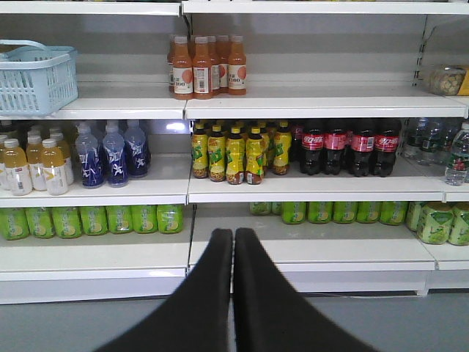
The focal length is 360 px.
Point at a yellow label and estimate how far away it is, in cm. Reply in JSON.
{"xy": [282, 139], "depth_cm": 132.3}
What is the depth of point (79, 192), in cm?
125.2
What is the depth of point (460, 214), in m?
1.352
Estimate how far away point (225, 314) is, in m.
0.072
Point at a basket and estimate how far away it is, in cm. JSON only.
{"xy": [38, 80], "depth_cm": 98.1}
